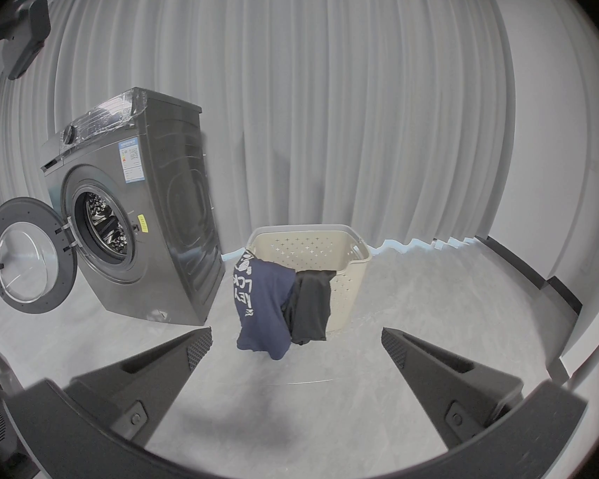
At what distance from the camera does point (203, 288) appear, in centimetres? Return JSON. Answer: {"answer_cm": 68.7}
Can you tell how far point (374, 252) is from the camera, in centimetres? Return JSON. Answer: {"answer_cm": 119.5}
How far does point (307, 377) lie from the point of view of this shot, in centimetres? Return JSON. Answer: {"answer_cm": 51.6}
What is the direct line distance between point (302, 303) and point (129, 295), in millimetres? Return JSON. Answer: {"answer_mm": 697}
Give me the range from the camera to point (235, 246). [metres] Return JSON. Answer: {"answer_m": 1.136}
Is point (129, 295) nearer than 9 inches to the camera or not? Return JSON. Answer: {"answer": false}
